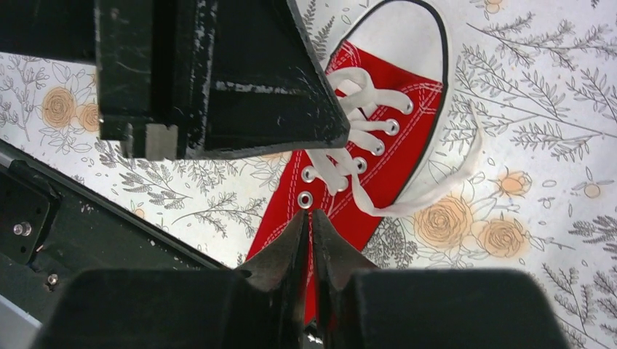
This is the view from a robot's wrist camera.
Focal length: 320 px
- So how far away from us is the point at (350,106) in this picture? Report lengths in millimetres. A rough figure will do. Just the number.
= 190
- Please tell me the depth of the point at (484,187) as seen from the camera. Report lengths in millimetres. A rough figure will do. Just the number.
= 222
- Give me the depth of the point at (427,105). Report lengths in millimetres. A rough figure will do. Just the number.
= 192
